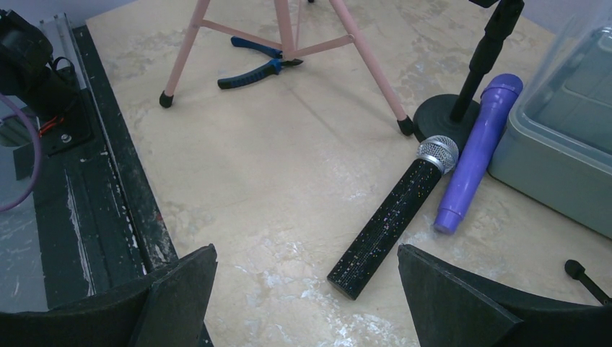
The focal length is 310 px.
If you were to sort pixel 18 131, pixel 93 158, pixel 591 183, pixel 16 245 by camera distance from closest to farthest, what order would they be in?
pixel 591 183 < pixel 16 245 < pixel 93 158 < pixel 18 131

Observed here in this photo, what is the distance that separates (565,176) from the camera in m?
0.321

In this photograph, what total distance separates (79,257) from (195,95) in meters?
0.294

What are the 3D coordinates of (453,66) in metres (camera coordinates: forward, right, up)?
(0.517, 0.236, 0.185)

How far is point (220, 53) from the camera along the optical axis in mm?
580

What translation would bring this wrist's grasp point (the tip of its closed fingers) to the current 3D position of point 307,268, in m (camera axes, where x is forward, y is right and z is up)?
(0.222, -0.002, -0.071)

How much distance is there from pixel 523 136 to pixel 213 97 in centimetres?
44.3

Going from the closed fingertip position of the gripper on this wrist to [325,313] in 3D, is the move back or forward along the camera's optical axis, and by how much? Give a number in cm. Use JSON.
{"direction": "forward", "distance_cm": 19.6}

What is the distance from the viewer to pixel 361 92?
503 mm

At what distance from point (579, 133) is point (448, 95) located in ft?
0.664

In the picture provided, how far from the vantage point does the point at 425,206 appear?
39.6 cm

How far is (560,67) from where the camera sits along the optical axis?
28.2cm

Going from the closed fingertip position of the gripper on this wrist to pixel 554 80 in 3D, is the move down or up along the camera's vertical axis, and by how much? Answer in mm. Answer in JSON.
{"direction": "up", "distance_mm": 126}

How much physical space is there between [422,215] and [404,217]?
4.8 cm

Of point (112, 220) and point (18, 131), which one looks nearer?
point (112, 220)

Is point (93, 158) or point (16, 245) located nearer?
point (16, 245)

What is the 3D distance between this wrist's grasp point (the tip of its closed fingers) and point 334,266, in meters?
0.207

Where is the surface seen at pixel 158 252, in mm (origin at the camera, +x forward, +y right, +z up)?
(394, -194, -95)

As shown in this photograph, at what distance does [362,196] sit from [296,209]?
0.087m

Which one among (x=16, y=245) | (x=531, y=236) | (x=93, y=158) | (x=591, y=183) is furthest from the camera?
(x=93, y=158)

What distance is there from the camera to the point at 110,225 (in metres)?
0.414

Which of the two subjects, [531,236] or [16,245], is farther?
[16,245]

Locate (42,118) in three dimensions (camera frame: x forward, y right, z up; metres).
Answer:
(0.502, -0.436, 0.096)

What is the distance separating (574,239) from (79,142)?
0.693m

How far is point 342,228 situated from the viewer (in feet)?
1.282

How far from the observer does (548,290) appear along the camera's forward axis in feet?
1.103

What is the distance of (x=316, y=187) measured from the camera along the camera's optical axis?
42.2 centimetres
